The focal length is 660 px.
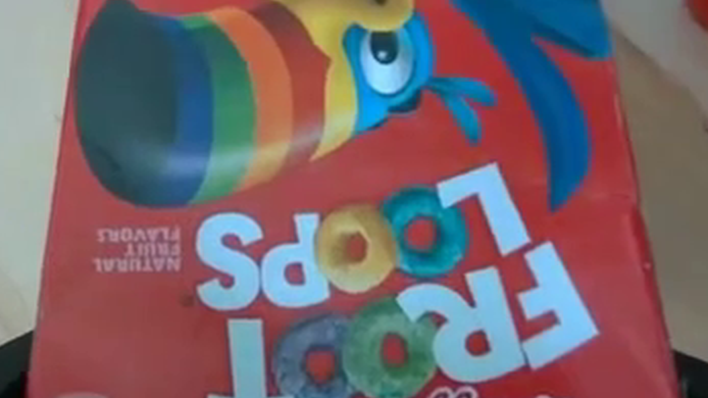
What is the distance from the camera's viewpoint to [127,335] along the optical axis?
6.9 cm

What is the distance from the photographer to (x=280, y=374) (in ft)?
0.225

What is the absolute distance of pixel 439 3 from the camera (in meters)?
0.088

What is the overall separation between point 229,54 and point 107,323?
0.119 ft

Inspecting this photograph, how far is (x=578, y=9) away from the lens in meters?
0.089

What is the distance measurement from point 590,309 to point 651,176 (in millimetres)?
72

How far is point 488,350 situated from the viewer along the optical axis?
71mm

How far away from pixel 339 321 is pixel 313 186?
0.016m

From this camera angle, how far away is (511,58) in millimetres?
85

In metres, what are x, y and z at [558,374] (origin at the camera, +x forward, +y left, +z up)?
(0.071, -0.021, -0.018)

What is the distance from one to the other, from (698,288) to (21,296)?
0.421ft

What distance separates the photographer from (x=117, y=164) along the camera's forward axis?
7.6 cm

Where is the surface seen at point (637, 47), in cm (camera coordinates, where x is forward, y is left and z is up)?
(14.5, -5.8, 3.1)

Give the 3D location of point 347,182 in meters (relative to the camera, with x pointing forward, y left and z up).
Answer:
(0.077, 0.001, 0.002)

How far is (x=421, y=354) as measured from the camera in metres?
0.070

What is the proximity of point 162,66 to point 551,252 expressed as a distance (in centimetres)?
5.1

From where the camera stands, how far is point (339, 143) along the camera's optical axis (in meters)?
0.079

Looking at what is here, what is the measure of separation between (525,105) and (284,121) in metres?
0.029
